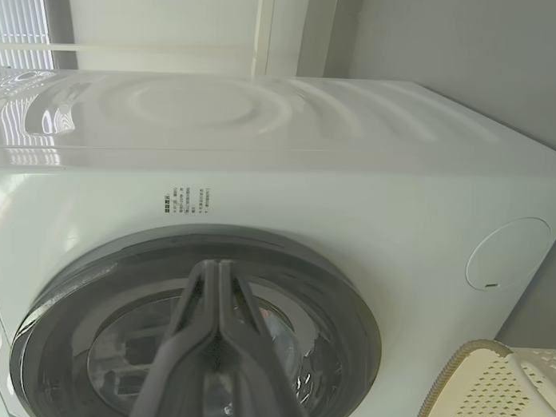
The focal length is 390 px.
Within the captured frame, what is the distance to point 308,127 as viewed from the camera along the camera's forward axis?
1.611 ft

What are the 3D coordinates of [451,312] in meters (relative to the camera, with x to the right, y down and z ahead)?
(0.210, 0.129, 0.528)

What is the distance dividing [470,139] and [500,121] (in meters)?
0.13

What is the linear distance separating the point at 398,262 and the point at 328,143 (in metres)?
0.15

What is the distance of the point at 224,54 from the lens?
1.09 metres

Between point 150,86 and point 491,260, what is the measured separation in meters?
0.50

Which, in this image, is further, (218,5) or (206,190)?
(218,5)

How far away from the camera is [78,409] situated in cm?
47.4

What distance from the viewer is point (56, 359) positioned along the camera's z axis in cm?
41.7

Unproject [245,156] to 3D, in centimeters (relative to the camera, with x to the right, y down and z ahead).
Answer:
(-3.4, -5.2, 39.5)

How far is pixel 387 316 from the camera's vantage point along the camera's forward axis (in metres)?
0.51

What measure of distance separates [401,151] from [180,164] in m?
0.24

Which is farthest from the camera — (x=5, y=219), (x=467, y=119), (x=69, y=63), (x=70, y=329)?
(x=69, y=63)

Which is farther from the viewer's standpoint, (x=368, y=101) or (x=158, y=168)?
(x=368, y=101)

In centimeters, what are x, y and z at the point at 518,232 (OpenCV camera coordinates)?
(25.7, 2.7, 47.5)

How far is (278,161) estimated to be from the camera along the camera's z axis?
15.51 inches

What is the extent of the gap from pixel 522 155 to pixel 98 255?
469mm

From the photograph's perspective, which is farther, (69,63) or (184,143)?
(69,63)

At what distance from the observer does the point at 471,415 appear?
55.2 centimetres

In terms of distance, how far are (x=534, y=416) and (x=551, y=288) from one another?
0.549 ft

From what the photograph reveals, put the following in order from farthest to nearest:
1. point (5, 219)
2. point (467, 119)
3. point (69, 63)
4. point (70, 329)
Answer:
point (69, 63)
point (467, 119)
point (70, 329)
point (5, 219)

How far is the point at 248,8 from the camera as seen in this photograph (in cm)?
104.8

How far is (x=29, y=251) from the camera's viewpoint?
36.5cm
